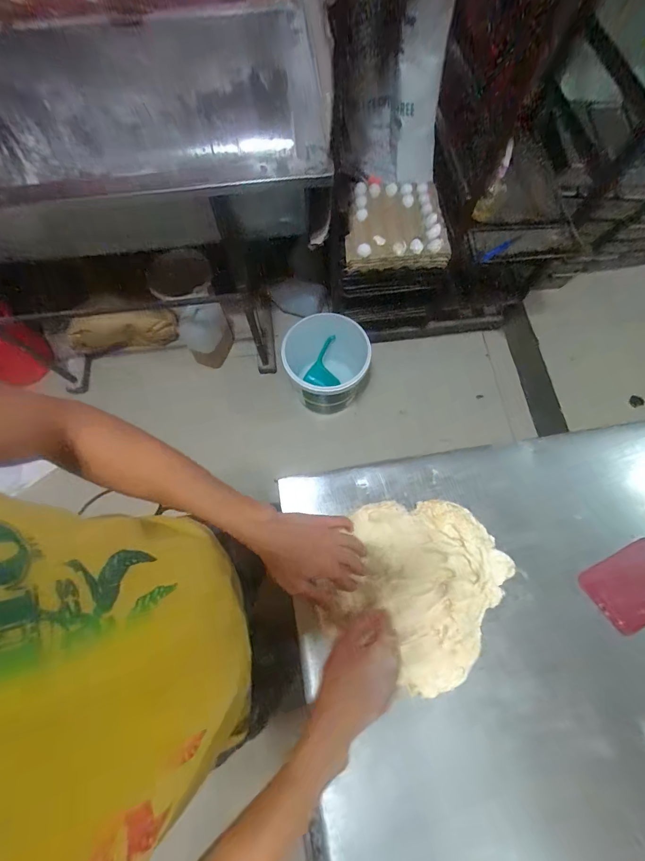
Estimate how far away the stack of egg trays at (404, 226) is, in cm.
109.7
